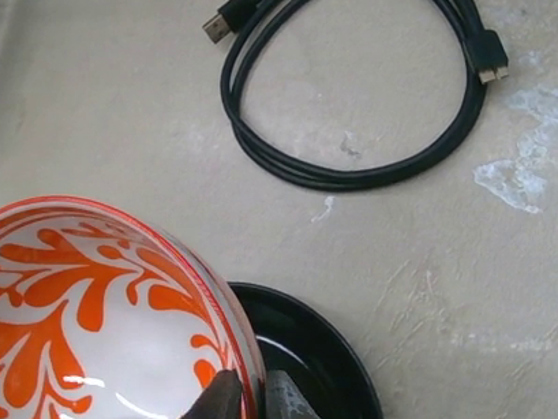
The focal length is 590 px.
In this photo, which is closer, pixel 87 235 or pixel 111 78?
pixel 87 235

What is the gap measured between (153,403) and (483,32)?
0.705 ft

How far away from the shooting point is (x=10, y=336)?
0.189 metres

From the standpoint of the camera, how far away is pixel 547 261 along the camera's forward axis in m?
0.254

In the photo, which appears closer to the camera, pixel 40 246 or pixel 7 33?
pixel 40 246

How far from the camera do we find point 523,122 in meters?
0.273

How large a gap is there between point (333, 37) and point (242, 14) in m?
0.054

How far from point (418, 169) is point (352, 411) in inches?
4.47

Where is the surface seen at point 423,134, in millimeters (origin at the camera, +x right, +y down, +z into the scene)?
(69, -36, 288)

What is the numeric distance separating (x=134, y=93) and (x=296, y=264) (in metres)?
0.151

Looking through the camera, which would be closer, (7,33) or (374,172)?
(374,172)

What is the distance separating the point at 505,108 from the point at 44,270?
212 millimetres

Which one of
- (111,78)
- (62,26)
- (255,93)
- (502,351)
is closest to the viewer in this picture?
(502,351)

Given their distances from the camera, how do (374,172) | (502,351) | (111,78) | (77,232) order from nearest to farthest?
(77,232)
(502,351)
(374,172)
(111,78)

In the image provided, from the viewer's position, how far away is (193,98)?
1.120 ft

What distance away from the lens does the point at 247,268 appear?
30.2cm

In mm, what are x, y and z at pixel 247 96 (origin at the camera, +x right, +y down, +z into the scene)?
(-18, -62, 329)

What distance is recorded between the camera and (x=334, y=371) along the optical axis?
26.2 centimetres

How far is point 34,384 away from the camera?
0.627 feet

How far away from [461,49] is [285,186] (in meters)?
0.109

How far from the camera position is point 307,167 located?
29.7cm

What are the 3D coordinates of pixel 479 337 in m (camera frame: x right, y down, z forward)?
(0.086, 0.055, 0.255)

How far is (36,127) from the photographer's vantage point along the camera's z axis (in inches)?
14.94
